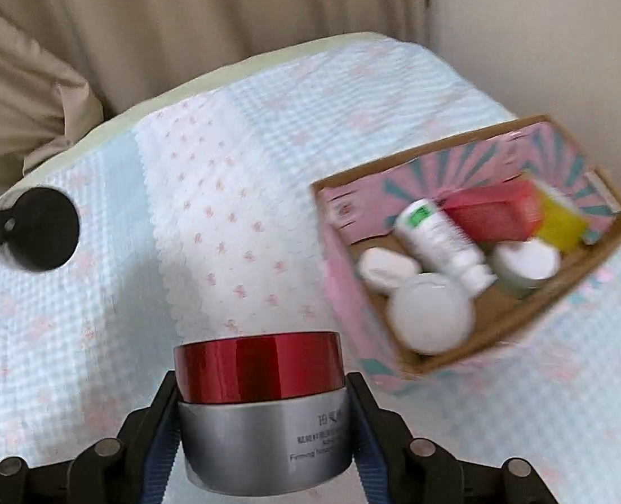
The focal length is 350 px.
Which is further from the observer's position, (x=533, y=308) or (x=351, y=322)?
(x=351, y=322)

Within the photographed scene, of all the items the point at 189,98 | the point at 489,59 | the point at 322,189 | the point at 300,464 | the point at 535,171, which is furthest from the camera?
the point at 489,59

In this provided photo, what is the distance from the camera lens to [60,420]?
27.2 centimetres

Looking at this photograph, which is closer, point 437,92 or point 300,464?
point 300,464

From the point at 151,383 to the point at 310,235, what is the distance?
227 mm

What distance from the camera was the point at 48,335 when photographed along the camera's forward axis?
33.4 cm

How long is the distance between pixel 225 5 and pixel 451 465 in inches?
32.07

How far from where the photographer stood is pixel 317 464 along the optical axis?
7.6 cm

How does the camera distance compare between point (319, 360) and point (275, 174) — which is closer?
point (319, 360)

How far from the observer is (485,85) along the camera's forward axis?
685 millimetres

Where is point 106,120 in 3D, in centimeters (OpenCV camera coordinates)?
(-45.1, -31.9, 65.2)

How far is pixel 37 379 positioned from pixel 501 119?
29.17 inches

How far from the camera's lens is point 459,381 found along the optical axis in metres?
0.27

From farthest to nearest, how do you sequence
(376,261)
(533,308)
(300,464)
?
(376,261), (533,308), (300,464)

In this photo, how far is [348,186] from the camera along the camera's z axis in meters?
0.29

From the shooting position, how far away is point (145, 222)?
413 mm

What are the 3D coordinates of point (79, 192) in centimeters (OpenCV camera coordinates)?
(-37.5, -11.1, 47.2)

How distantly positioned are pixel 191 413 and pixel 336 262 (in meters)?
0.21

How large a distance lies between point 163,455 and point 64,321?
0.38m

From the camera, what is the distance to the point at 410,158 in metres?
0.29

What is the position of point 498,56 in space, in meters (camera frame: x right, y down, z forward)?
(0.432, -0.444, 0.597)

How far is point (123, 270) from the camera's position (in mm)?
374

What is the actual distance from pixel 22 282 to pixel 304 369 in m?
0.53
